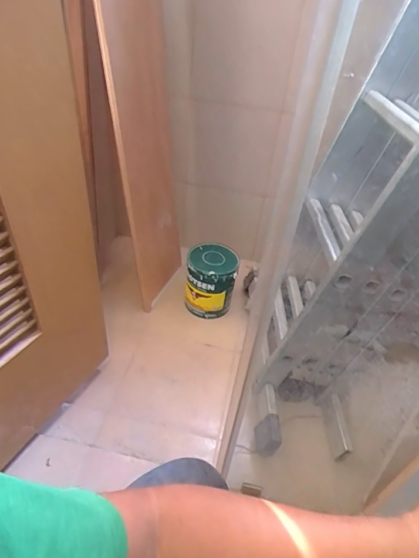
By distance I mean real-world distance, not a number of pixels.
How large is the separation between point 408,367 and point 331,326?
0.364 metres

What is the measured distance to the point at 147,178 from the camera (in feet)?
3.800

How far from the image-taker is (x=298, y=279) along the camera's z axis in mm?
1235

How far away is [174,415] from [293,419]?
1.113 ft

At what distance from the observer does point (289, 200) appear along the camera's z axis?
0.385 meters

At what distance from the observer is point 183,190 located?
151.7 cm

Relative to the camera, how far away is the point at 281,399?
1.083 meters

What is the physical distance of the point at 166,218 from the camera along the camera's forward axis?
1.356m

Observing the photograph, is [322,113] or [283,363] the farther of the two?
[283,363]

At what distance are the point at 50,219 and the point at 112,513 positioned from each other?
55.0 centimetres

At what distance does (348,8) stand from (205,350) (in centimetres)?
104.8

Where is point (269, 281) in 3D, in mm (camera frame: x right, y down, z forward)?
(74, 3, 452)

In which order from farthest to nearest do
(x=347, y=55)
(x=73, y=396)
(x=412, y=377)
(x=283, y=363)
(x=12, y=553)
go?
1. (x=73, y=396)
2. (x=283, y=363)
3. (x=412, y=377)
4. (x=347, y=55)
5. (x=12, y=553)

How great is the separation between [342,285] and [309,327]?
0.138 metres

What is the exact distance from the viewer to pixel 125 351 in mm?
1211

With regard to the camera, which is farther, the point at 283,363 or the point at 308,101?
the point at 283,363

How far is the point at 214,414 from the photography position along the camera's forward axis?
1047mm

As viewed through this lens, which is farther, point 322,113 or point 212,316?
point 212,316

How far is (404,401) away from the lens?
0.547 m

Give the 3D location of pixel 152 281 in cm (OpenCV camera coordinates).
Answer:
(-21.1, 1.0, 137.4)

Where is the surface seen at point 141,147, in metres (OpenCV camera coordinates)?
(-0.199, -0.381, 1.070)

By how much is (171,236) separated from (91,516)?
1183mm

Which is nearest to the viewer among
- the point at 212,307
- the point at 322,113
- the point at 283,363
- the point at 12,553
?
the point at 12,553
